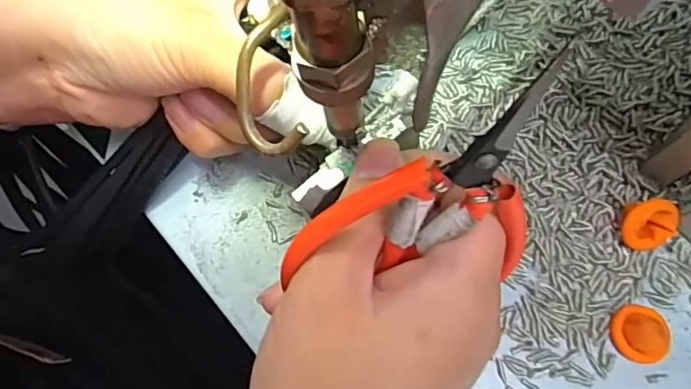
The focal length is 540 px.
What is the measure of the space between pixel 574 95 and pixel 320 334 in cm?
15.1

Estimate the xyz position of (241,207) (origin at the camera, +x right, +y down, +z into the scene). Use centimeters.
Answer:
(-4.3, 0.5, 22.1)

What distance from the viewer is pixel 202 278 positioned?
0.213 meters

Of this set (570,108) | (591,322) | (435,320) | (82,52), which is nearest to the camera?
(435,320)

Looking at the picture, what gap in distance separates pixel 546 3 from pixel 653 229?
0.347 feet

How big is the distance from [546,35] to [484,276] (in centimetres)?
13.5

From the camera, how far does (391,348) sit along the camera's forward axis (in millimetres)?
134

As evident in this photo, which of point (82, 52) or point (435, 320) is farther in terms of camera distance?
point (82, 52)

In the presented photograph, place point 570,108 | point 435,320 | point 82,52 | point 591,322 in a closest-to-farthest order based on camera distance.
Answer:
point 435,320, point 82,52, point 591,322, point 570,108

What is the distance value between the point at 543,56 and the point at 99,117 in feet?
0.582

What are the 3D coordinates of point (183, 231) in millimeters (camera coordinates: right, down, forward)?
(-66, 15, 220)

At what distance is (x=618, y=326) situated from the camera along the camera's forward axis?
0.193 meters

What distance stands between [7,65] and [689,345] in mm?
254

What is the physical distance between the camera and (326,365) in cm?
13.5

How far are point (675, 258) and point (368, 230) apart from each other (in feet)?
0.416

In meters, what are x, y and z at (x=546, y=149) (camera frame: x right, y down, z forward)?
(0.080, -0.018, 0.215)

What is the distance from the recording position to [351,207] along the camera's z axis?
0.456ft

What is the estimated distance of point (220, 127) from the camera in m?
0.192

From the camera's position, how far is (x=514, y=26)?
234 millimetres

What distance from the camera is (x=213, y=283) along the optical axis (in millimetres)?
212

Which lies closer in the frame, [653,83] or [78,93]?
[78,93]

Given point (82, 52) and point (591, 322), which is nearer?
point (82, 52)

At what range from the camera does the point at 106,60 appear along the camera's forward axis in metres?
0.164
